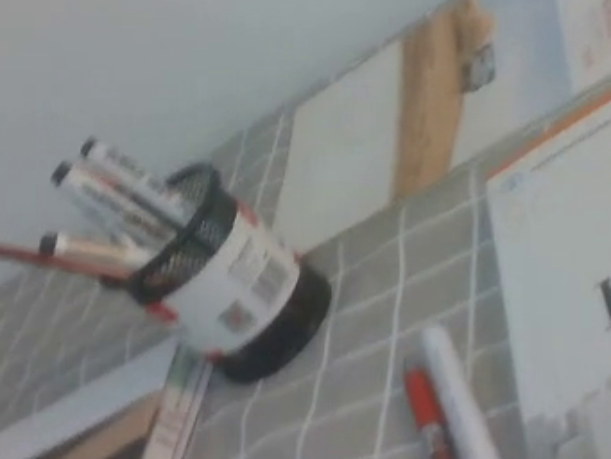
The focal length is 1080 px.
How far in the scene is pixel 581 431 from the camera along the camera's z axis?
1.263ft

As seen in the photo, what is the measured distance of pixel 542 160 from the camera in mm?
526

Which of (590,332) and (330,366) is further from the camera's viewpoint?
(330,366)

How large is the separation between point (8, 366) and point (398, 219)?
41.8 cm

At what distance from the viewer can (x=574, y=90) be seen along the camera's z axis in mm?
575

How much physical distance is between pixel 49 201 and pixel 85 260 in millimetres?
437

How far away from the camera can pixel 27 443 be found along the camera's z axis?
0.73 m

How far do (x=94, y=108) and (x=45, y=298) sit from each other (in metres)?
0.17

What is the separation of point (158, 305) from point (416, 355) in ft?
0.49

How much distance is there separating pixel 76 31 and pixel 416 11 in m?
0.27

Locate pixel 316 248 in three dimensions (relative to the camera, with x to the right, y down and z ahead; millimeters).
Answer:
(7, 12, 669)

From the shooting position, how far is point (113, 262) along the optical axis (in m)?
0.57

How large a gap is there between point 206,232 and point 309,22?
30.3cm

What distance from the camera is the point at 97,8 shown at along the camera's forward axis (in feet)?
2.75

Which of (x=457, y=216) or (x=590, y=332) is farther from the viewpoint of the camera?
(x=457, y=216)

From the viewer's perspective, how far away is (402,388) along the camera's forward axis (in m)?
0.51

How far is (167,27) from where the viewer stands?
84.3cm

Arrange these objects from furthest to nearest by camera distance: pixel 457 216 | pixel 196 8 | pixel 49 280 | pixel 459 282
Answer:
pixel 49 280, pixel 196 8, pixel 457 216, pixel 459 282

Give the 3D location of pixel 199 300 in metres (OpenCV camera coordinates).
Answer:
(-0.056, 0.038, 0.576)

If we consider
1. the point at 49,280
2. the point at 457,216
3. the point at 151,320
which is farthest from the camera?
the point at 49,280

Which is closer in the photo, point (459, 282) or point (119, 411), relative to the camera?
point (459, 282)

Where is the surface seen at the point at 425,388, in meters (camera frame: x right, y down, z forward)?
(0.053, 0.070, 0.480)

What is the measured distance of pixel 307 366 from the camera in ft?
1.91
